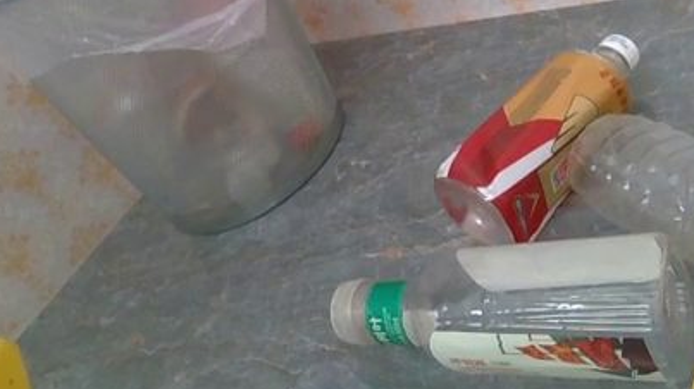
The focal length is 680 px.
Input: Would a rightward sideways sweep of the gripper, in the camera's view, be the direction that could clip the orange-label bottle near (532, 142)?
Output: yes
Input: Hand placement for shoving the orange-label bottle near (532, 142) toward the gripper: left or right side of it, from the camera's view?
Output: right
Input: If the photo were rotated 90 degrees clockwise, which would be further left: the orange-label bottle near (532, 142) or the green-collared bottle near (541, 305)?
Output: the green-collared bottle
